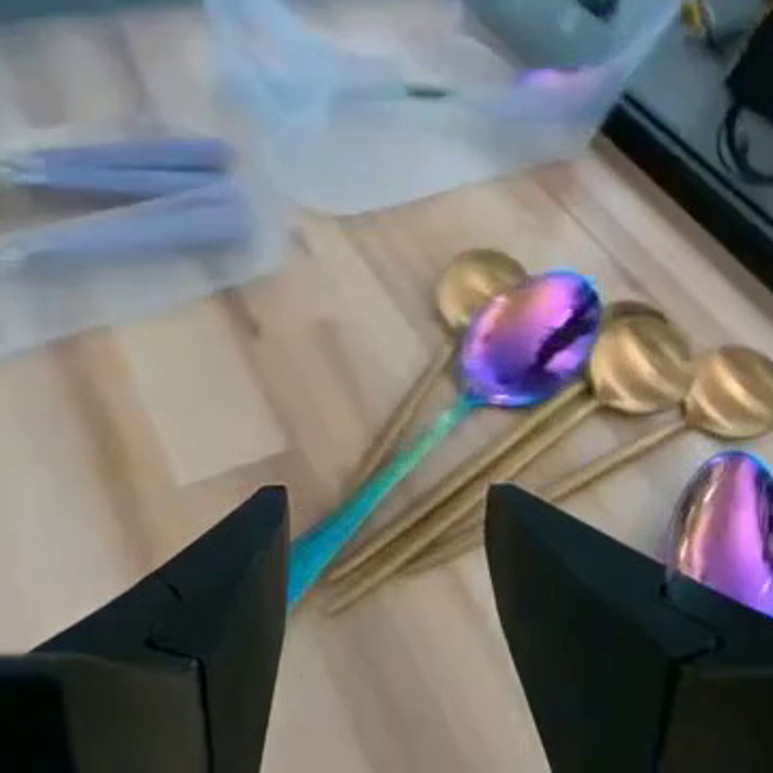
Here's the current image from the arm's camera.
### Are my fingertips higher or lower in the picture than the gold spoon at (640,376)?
In the picture, the fingertips appear lower than the gold spoon at (640,376).

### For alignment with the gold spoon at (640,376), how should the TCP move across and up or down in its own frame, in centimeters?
You'd move 10.9 cm right and 3.4 cm down.

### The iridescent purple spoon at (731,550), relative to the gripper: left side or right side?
Right, as far as I can tell.

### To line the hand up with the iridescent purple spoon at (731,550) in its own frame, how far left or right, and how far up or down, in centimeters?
You'd move 11.8 cm right and 7.1 cm down.

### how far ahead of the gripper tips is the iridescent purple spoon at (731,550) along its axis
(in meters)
0.094 m forward.

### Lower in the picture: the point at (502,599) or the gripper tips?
In the picture, the point at (502,599) appears lower than the gripper tips.

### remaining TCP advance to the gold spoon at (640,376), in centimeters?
About 15.8 cm along the axis.

